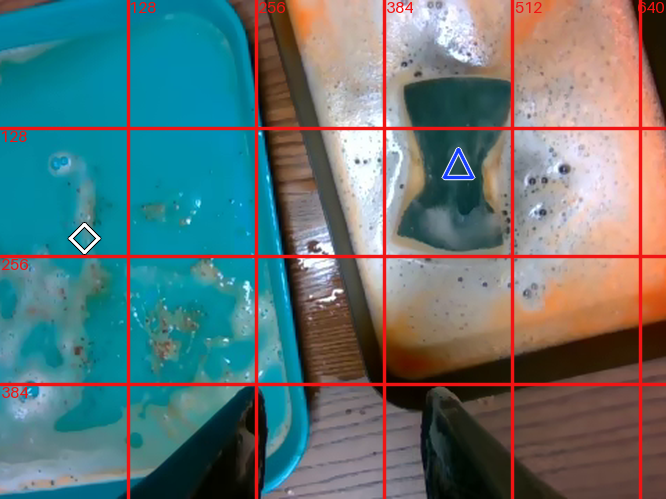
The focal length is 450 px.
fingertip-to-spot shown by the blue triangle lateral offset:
Right: 0.059 m.
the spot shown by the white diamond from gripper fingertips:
0.246 m.
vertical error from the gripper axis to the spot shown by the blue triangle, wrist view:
Up: 0.014 m.
